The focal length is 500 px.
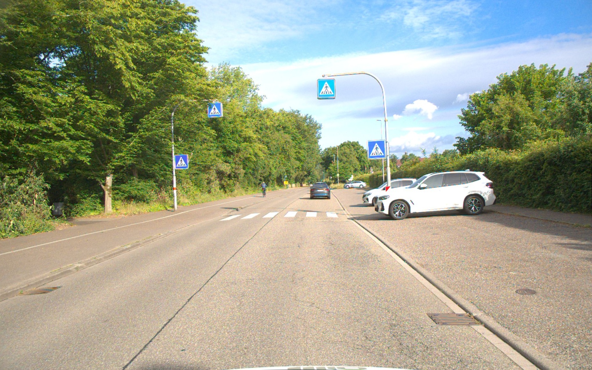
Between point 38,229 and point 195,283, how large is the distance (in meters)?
11.1

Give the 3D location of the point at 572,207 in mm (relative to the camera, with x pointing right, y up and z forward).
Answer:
(9082, -824, 16644)

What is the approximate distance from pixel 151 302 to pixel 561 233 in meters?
10.2

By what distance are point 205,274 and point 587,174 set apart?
12.7 meters

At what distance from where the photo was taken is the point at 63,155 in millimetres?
18783

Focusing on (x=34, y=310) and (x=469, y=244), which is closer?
(x=34, y=310)

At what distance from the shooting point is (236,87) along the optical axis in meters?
79.2

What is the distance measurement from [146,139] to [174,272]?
1748cm

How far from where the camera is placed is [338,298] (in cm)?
681

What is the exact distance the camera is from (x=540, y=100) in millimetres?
33496

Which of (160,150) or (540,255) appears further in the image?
(160,150)

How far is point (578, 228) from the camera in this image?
13.3 metres

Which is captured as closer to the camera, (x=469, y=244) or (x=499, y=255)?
(x=499, y=255)

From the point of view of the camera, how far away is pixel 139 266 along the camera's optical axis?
10.6 metres

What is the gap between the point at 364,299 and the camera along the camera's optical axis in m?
6.79

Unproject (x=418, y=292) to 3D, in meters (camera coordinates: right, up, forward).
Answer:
(1.73, -1.54, 7.30)

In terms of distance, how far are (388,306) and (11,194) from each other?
668 inches

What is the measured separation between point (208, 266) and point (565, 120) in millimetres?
27458

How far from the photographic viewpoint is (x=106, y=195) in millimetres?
25776

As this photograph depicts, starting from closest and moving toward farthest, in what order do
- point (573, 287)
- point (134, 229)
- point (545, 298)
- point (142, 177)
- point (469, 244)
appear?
1. point (545, 298)
2. point (573, 287)
3. point (469, 244)
4. point (134, 229)
5. point (142, 177)

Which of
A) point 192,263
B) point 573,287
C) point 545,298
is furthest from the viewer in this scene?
point 192,263

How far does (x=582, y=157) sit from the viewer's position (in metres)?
15.8

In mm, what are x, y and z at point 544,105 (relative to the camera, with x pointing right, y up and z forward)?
(19081, 5671, 38914)
